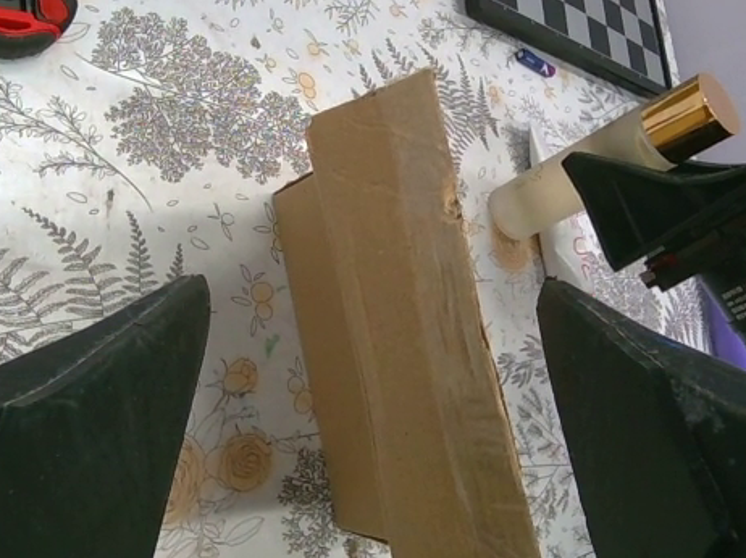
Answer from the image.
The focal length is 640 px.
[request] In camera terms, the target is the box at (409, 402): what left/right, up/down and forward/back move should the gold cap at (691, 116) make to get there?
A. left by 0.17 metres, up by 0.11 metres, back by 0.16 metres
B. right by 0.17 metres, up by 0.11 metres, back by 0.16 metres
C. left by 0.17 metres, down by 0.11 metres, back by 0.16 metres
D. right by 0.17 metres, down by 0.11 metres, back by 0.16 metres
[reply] C.
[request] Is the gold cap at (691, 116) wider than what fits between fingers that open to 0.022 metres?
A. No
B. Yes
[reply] B.
